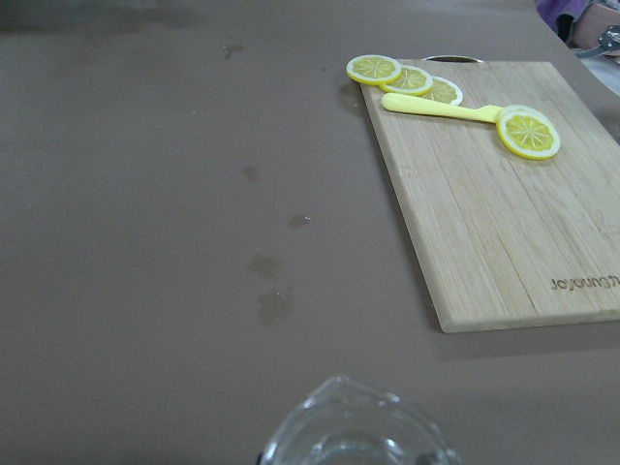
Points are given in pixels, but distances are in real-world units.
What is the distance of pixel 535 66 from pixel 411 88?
184mm

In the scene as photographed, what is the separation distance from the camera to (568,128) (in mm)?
452

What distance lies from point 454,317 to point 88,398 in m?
0.23

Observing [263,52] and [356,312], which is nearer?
[356,312]

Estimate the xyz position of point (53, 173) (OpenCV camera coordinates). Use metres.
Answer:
(-0.212, -0.047, 0.368)

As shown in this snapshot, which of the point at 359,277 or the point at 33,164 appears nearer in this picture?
the point at 359,277

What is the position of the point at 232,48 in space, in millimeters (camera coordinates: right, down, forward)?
(-91, -212, 520)

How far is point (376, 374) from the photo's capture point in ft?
0.94

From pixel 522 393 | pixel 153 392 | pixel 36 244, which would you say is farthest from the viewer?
pixel 36 244

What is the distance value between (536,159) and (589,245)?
0.320ft

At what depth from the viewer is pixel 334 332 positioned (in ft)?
0.99

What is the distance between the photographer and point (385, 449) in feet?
0.81

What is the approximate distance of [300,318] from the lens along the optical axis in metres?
0.31

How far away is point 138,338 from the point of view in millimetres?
286

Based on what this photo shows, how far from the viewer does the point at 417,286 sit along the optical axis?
13.09 inches

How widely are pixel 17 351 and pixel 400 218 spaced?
0.939 ft

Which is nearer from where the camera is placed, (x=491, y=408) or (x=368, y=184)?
(x=491, y=408)

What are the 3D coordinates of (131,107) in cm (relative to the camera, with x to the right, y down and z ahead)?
(-17.4, -12.0, 43.4)

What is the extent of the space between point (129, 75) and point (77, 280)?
0.26m

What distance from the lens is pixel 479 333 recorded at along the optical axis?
0.31 meters

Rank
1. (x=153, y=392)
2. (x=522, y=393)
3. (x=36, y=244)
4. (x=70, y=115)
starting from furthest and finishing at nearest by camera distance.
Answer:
(x=70, y=115) > (x=36, y=244) > (x=522, y=393) > (x=153, y=392)

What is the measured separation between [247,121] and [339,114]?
9.4 centimetres

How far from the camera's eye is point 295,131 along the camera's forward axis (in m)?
0.43
